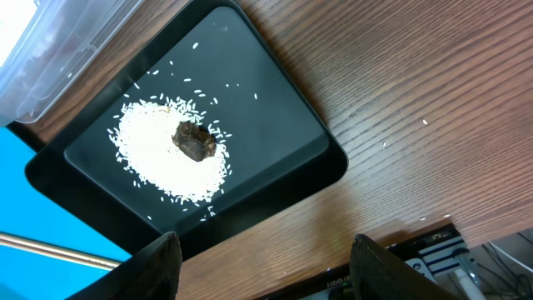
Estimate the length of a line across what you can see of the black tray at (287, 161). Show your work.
True span ≈ 20.0 cm
Edges: (116, 76), (259, 221)
Apparent span = sqrt((259 - 116)^2 + (221 - 76)^2) = 204 px
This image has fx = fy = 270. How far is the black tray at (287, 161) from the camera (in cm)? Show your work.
Depth = focal length * true span / apparent span = 270 * 20.0 / 204 = 26.5 cm
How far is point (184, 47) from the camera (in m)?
0.231
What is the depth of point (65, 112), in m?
0.271
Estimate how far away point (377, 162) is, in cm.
28.4
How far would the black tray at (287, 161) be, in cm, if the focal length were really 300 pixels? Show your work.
Depth = focal length * true span / apparent span = 300 * 20.0 / 204 = 29.4 cm
